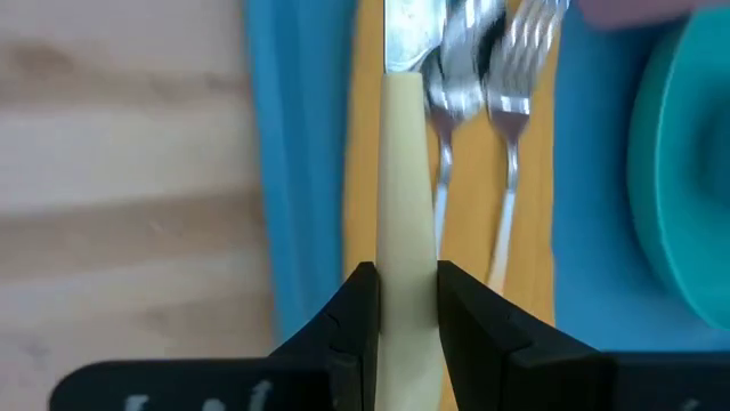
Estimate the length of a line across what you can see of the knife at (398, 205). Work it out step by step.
Actual size: about 1.5 cm
Edge pixels: (378, 205), (432, 205)
Size in the image = 432 - 378 = 54 px
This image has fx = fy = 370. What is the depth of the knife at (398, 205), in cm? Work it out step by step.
Distance from the camera = focal length * actual size / size in the image = 370 * 1.5 / 54 = 10.3 cm
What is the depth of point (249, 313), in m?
0.192
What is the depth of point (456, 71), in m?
0.188
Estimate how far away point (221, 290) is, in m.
0.188
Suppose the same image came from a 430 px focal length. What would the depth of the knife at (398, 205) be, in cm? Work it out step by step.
Distance from the camera = focal length * actual size / size in the image = 430 * 1.5 / 54 = 11.9 cm
